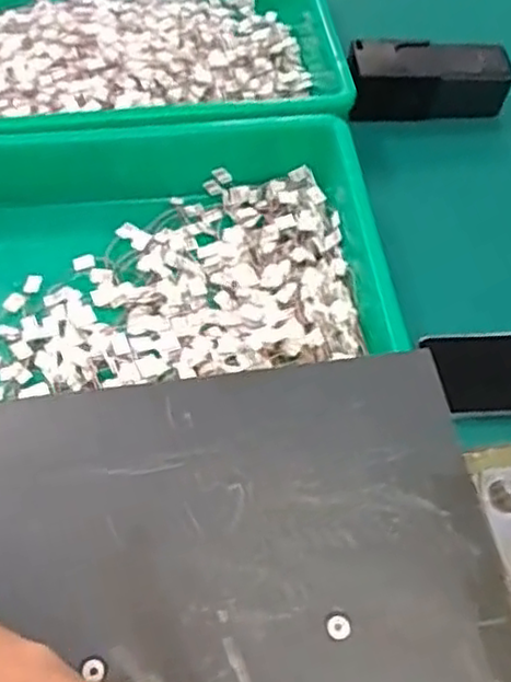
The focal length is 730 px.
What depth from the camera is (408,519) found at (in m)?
0.424

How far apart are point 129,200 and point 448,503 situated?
0.400 metres

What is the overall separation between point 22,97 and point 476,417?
1.597ft

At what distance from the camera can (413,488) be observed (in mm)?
434

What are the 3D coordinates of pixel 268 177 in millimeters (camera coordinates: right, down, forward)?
(12, -150, 680)

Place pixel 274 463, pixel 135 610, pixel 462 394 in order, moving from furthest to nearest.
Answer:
pixel 462 394
pixel 274 463
pixel 135 610

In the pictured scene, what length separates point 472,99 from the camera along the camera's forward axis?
75.2 centimetres

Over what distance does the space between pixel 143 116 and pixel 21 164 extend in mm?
112

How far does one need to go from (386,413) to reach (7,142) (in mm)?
392

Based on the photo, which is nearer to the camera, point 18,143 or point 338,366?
point 338,366

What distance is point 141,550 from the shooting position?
413 mm

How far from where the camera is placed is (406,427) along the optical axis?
45.5 centimetres

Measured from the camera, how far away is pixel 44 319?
1.953ft

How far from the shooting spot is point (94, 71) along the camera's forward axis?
679 millimetres

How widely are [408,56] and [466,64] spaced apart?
0.057m

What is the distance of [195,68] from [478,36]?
31.5 cm

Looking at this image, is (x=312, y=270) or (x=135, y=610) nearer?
(x=135, y=610)

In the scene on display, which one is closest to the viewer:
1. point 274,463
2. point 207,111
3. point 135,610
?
point 135,610

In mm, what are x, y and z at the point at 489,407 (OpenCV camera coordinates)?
(180, 52, 569)

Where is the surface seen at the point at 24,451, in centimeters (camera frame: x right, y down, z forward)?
(-13.9, 6.7, 43.7)

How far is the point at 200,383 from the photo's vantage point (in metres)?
0.468

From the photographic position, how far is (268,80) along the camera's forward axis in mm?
764
